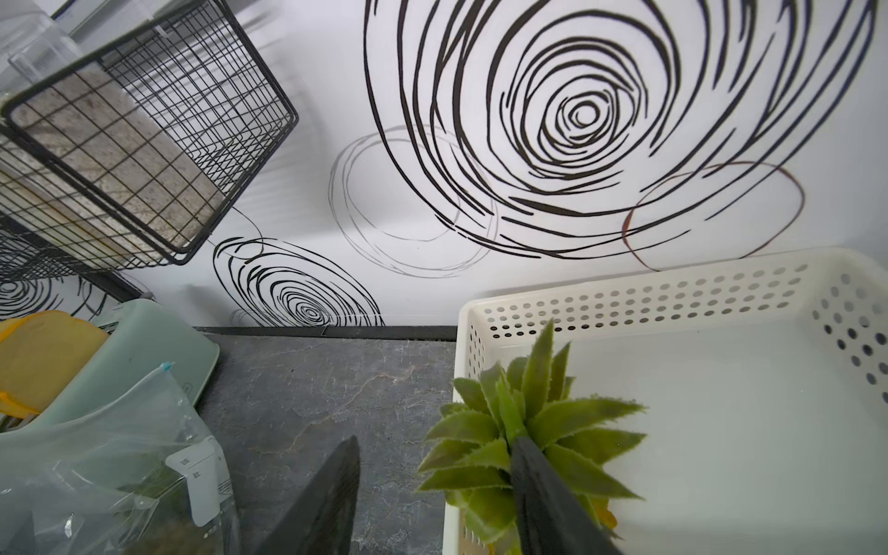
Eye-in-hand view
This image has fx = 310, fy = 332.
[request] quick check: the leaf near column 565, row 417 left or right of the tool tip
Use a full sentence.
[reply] Measured against the claw, the leaf near column 565, row 417 lies right.
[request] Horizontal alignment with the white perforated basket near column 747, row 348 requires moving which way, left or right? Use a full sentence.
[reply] To bring the tool in line with the white perforated basket near column 747, row 348, nudge it right.
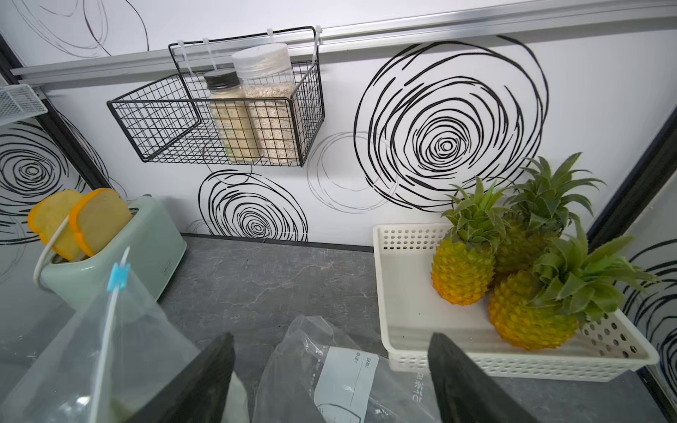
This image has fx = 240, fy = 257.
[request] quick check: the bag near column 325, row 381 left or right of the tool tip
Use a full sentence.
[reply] Measured against the claw, the bag near column 325, row 381 lies left.
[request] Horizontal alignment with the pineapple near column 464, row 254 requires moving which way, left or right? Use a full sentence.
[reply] To bring the tool in line with the pineapple near column 464, row 254, nudge it right.
